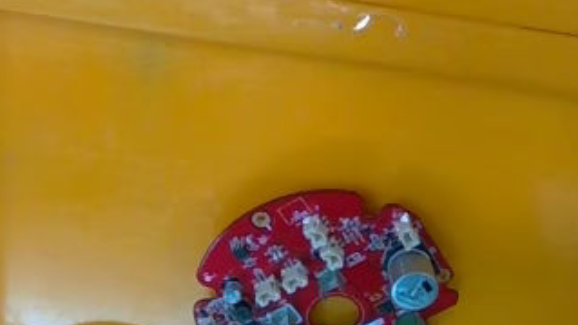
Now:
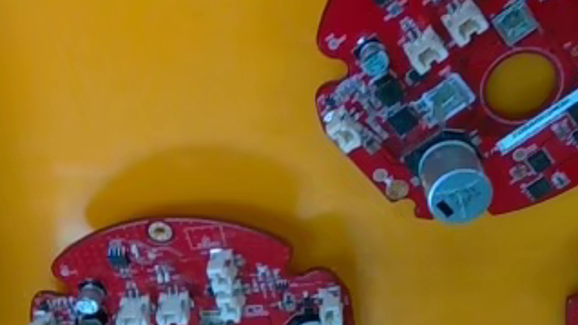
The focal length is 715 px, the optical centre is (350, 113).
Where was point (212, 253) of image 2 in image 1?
out of view
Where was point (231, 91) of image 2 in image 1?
[140, 290]
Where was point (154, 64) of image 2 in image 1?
[90, 266]
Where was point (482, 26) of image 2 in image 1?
[304, 282]
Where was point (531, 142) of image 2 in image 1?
out of view
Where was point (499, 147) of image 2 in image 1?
out of view
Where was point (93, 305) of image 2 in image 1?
out of view
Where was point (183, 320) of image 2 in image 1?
out of view
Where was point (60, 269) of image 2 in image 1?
out of view
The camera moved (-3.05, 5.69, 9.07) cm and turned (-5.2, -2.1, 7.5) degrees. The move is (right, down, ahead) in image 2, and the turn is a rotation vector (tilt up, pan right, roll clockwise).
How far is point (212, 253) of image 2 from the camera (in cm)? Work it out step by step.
In image 1: out of view, so can't triangulate
Depth ≈ 18.8 cm
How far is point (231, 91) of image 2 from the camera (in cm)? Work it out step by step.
In image 1: (140, 290)
Lens distortion: small
Without the rotation = (140, 290) rotated by (5.2, 2.1, -7.5) degrees = (192, 245)
Parallax in y = 245 - 91 = 154 px
Pixels from centre = 245 - 113 = 132 px
Depth = (focal length * move down - pixels from centre * move ahead) / parallax = (715 * 5.69 - 132 * 9.07) / 154 = (4068.35 - 1197.24) / 154 = 2871.11 / 154 = 18.6 cm
